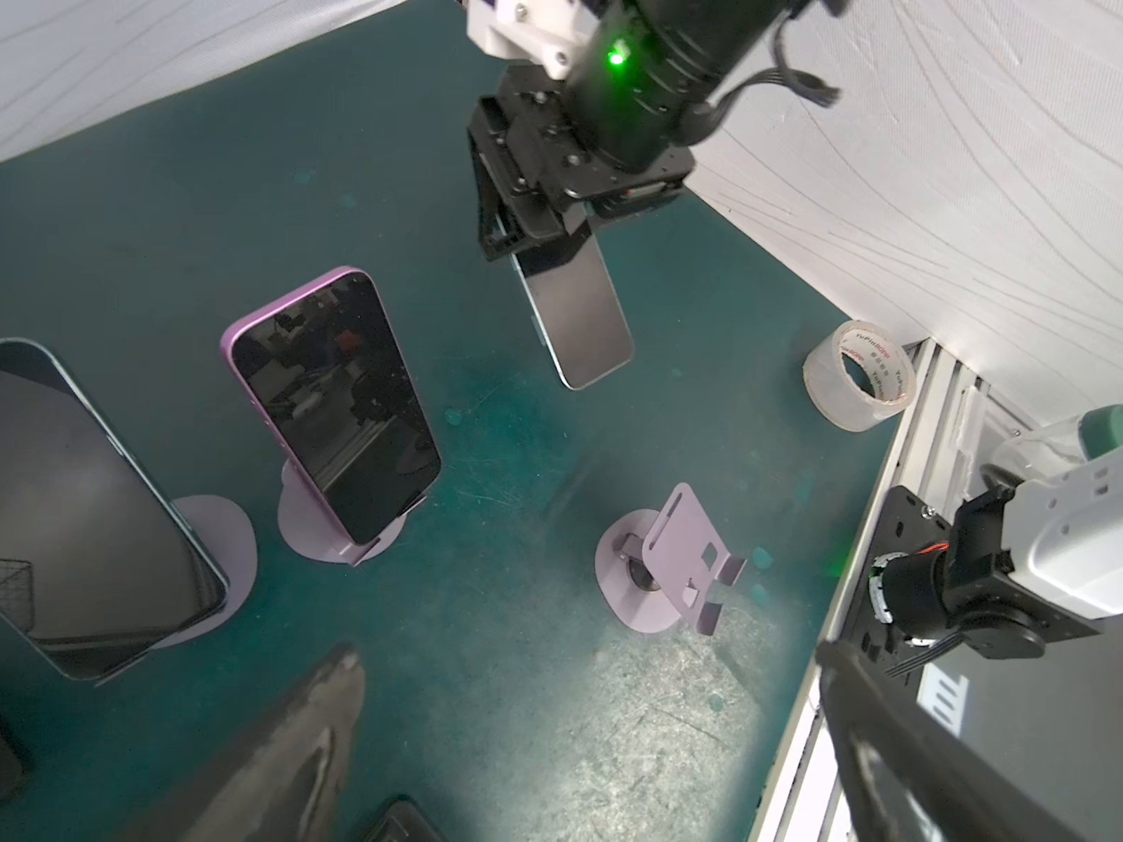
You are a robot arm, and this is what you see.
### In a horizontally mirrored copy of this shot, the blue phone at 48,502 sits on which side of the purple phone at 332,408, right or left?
right

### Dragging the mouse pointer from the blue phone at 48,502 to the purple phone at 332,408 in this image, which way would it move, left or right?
right

